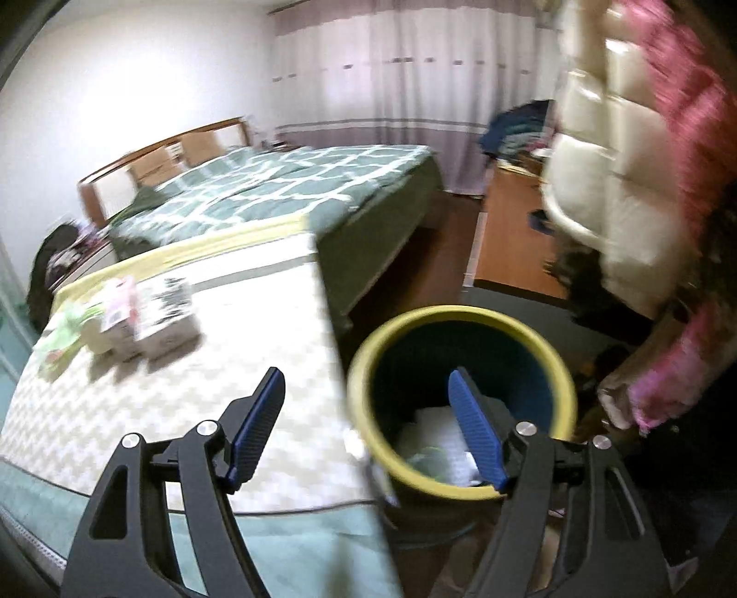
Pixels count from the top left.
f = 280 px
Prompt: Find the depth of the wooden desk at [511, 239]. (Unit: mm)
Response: About 742 mm from the camera.

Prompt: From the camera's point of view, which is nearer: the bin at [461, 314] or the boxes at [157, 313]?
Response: Pretty sure it's the boxes.

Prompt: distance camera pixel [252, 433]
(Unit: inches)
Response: Approximately 3.0 in.

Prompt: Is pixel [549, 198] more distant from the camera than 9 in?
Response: Yep.

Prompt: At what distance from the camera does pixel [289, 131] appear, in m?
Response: About 2.965 m.

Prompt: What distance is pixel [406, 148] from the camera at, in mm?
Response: I'd say 1834 mm.

